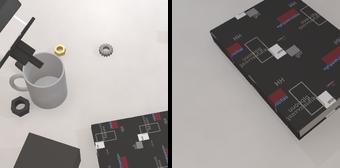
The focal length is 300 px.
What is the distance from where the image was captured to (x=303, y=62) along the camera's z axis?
14.44 inches

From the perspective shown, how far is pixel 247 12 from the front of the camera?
0.43m

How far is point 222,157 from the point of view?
347 millimetres

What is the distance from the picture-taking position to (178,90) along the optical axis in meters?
0.41

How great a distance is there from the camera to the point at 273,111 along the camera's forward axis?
365mm

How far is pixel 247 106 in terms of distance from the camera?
0.38 m

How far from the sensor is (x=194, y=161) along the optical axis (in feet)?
1.15

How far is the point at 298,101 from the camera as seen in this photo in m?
0.34
